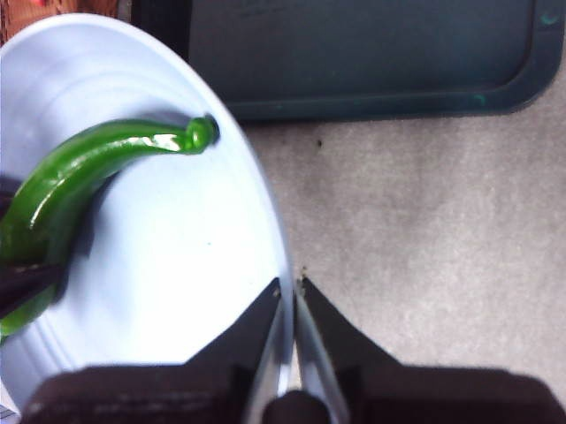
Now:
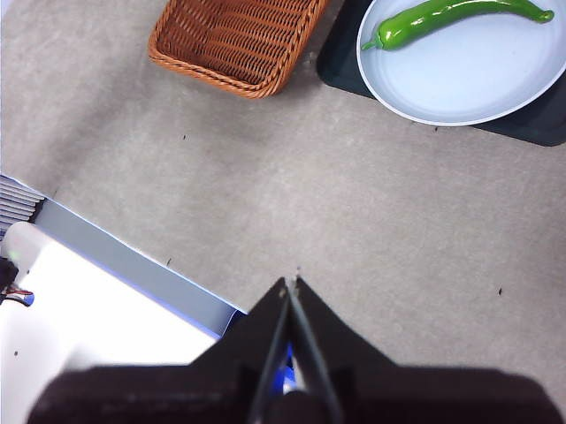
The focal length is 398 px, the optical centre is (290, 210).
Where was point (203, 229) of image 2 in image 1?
hidden
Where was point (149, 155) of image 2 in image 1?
hidden
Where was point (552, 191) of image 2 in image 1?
[547, 199]
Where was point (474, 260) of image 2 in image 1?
[451, 359]
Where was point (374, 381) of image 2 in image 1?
on the gripper
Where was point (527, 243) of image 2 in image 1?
[532, 310]
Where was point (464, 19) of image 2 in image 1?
out of view
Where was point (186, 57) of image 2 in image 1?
out of view
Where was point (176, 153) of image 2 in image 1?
hidden
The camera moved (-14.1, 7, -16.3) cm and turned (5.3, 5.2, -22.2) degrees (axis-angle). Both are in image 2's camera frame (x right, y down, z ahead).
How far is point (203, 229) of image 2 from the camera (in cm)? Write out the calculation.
Match in image 1: hidden, so can't triangulate
Depth by eye ~ 46.6 cm
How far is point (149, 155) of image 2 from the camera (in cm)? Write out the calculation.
Match in image 1: hidden, so can't triangulate
Depth by eye ~ 52.1 cm
